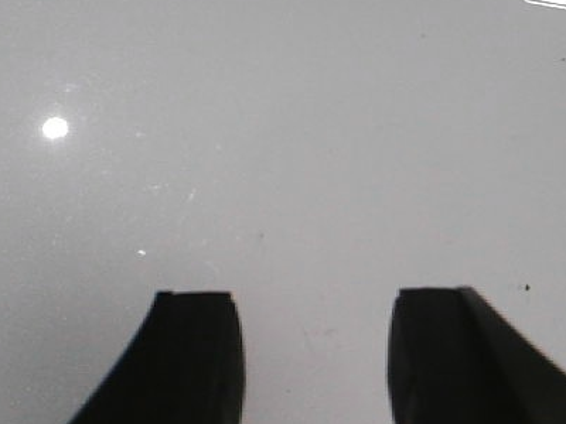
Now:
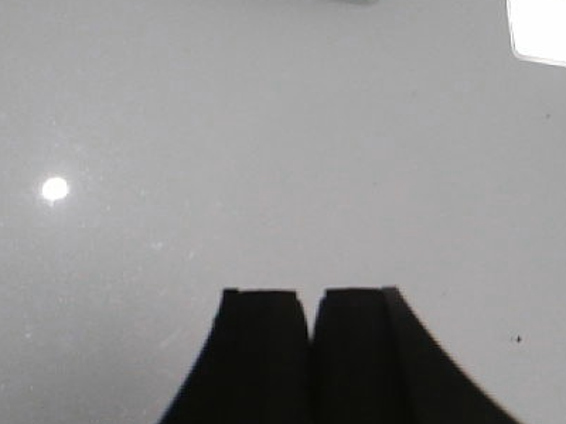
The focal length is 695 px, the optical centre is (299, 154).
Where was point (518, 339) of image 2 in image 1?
[526, 288]
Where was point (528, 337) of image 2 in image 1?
[537, 285]
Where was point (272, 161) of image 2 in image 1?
[273, 104]
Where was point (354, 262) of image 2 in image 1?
[357, 207]
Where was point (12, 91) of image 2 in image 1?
[0, 26]
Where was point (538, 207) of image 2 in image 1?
[547, 153]
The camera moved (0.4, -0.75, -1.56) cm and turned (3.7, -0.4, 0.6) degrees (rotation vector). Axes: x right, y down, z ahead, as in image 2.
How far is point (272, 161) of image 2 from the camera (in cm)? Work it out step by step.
In image 1: (273, 104)
Lens distortion: small
With the camera's turn undone = (273, 104) rotated by (-3.7, 0.4, -0.6) degrees = (278, 149)
Shift in y = 149 − 161 = -12 px
Pixels from centre = 149 − 154 = -5 px
Depth = (focal length × move down − pixels from centre × move ahead) / shift = (695 × (-0.75) − (-5) × (-1.56)) / (-12) = (-521.25 − 7.8) / (-12) = -529.05 / (-12) = 44.1 cm
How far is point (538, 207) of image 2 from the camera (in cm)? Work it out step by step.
In image 1: (547, 153)
Lens distortion: small
With the camera's turn undone = (547, 153) rotated by (-3.7, 0.4, -0.6) degrees = (553, 195)
Shift in x = 553 − 538 = 15 px
Pixels from centre = 553 − 299 = 254 px
Depth = (focal length × move right − pixels from centre × move ahead) / shift = (695 × 0.4 − 254 × (-1.56)) / 15 = (278 − (-396.24)) / 15 = 674.24 / 15 = 44.9 cm
